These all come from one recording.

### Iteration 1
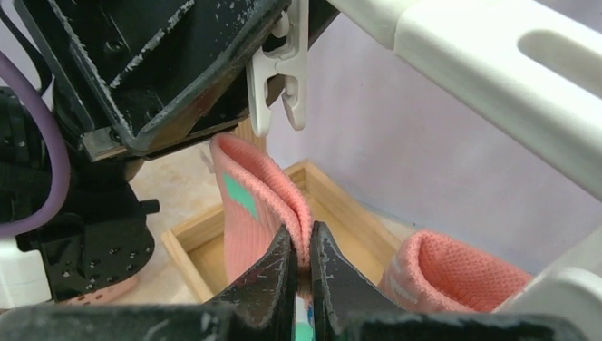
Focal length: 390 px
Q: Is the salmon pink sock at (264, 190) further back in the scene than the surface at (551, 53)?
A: Yes.
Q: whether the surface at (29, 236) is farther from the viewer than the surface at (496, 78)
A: Yes.
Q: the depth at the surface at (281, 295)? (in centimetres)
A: Approximately 8.1 cm.
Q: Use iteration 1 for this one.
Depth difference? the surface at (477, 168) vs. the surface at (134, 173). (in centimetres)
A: Approximately 22.8 cm.
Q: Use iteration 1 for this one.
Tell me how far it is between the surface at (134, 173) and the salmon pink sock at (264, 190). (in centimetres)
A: Approximately 13.5 cm.

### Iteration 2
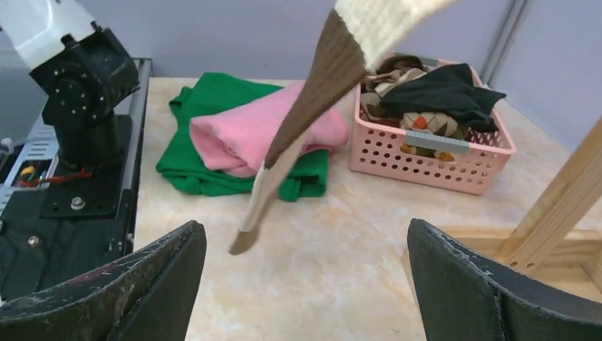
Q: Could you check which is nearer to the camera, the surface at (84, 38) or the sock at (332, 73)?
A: The sock at (332, 73).

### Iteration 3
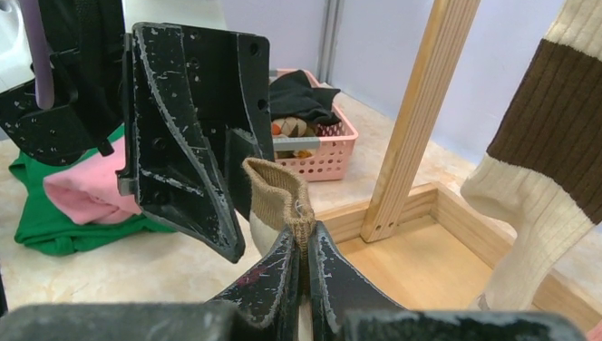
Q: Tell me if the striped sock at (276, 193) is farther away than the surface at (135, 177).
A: No.
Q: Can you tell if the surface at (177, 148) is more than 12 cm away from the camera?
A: Yes.
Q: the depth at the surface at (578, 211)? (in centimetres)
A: Approximately 18.2 cm.
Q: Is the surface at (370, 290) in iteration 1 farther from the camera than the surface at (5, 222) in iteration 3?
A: No.
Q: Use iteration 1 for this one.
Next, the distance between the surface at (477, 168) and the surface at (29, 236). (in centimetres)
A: Approximately 45.0 cm.

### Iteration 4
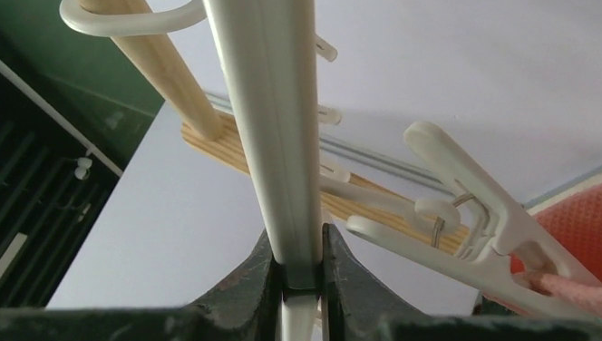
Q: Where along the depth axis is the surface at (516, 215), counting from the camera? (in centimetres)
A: Approximately 16.6 cm.
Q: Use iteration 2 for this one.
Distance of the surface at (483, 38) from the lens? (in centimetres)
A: Approximately 84.6 cm.

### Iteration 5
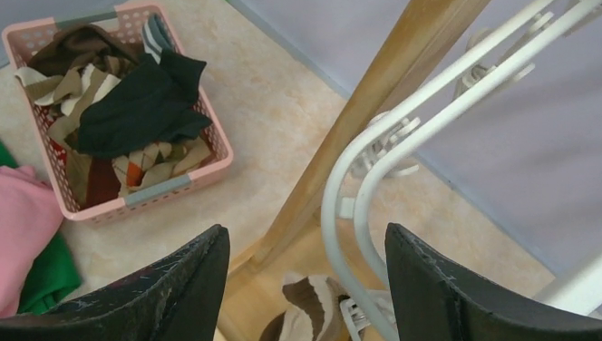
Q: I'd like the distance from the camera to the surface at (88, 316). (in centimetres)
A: Approximately 6.6 cm.
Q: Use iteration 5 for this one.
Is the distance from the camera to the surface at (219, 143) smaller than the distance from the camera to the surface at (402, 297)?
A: No.

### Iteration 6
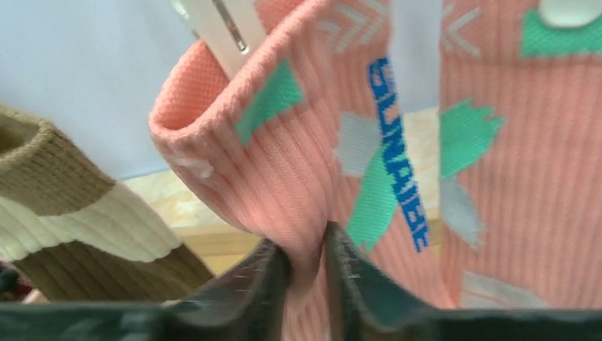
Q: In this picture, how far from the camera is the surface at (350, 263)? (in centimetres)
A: Approximately 10.0 cm.
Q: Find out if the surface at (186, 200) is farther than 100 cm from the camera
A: No.
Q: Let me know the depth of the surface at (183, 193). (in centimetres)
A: Approximately 66.4 cm.
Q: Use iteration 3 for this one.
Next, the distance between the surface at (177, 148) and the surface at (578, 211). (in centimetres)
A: Approximately 20.5 cm.
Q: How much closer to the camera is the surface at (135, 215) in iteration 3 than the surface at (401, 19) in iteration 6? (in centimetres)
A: 9.1 cm.
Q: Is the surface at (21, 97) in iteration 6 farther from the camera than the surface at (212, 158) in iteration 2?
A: Yes.
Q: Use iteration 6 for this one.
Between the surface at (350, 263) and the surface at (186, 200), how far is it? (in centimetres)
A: Approximately 58.5 cm.
